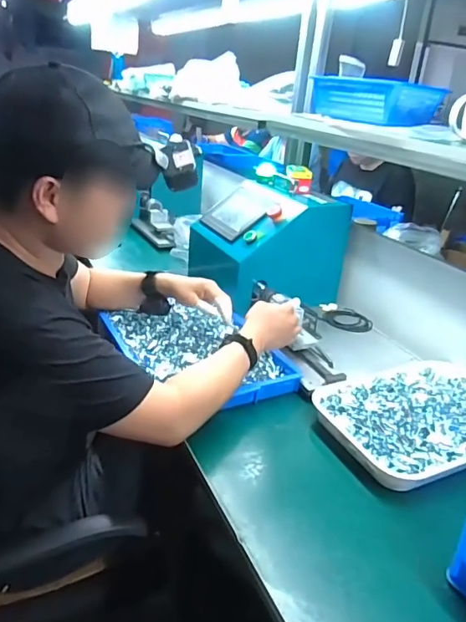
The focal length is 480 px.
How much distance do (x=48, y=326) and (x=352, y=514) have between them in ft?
1.591

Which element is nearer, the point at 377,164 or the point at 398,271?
the point at 398,271

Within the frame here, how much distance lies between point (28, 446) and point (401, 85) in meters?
1.052

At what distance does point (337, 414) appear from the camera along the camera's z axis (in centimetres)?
80.4

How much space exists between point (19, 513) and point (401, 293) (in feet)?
2.857

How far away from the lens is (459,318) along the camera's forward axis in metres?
0.999

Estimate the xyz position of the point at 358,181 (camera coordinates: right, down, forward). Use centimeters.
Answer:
(59.2, -61.0, 226.1)

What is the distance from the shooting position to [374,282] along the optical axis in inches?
44.10

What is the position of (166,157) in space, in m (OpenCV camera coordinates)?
(-0.098, -0.224, 0.695)

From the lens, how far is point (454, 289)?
0.999 metres

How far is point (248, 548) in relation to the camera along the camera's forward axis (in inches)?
23.66

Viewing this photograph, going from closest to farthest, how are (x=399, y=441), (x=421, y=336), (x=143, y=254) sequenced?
(x=399, y=441) < (x=421, y=336) < (x=143, y=254)

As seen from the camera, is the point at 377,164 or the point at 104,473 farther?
the point at 377,164

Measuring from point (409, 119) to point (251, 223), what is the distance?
0.446 metres

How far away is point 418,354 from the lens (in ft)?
3.409

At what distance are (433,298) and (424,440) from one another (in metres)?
0.384

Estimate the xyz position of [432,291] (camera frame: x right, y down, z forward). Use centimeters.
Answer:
(42.8, -4.2, 103.1)

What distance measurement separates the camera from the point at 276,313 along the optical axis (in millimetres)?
886

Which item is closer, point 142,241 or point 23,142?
point 23,142

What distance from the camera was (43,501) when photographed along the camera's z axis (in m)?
0.782

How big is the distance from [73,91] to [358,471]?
663 mm

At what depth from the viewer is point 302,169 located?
1194 millimetres

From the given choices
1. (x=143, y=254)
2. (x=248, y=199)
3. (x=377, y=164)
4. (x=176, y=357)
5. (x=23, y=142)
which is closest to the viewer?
(x=23, y=142)
